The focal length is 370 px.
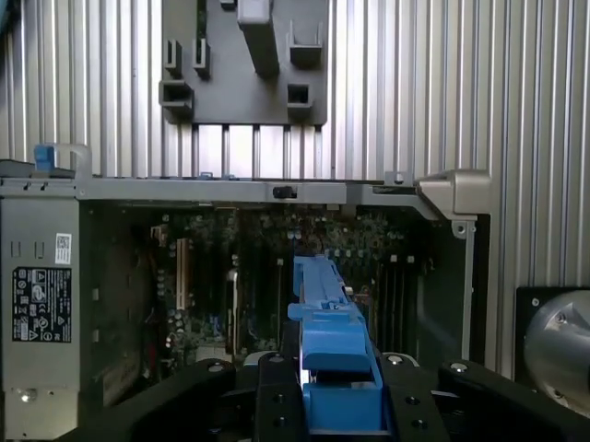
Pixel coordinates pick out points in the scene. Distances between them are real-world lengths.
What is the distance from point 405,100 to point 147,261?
1.236 ft

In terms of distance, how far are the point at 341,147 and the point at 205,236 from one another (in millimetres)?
205

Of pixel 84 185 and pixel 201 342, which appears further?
pixel 201 342

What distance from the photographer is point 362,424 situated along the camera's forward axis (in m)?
0.102

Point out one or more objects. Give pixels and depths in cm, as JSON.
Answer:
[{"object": "blue rail", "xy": [331, 354], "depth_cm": 10.9}]

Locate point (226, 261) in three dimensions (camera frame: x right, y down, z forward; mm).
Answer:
(-85, 44, 454)

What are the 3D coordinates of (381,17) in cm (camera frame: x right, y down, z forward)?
(11.1, -26.9, 46.5)

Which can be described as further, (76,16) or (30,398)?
(76,16)

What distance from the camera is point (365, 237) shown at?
1.475 feet

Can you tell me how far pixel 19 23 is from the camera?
0.469 meters

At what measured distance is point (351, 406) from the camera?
0.102m

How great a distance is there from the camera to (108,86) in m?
0.468

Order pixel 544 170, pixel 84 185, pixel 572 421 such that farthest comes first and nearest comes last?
pixel 544 170 → pixel 84 185 → pixel 572 421

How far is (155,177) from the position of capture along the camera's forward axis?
1.543 ft

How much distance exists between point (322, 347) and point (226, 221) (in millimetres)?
358

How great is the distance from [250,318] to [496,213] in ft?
1.119

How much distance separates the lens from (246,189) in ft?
0.977

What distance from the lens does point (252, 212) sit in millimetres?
453
